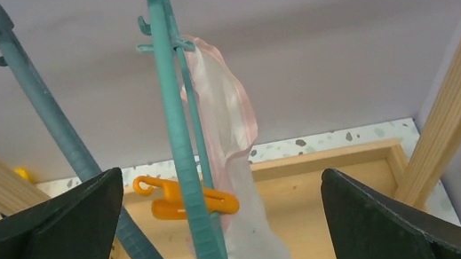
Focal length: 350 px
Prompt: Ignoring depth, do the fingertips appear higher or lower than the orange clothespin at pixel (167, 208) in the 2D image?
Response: higher

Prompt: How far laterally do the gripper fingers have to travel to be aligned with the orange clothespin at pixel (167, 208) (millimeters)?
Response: left by 35

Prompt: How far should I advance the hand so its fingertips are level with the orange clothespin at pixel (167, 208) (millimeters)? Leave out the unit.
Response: 23

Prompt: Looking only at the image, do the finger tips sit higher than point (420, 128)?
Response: no

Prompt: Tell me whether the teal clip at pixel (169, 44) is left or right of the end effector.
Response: left

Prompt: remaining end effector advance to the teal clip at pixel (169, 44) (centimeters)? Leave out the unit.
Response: 8.8

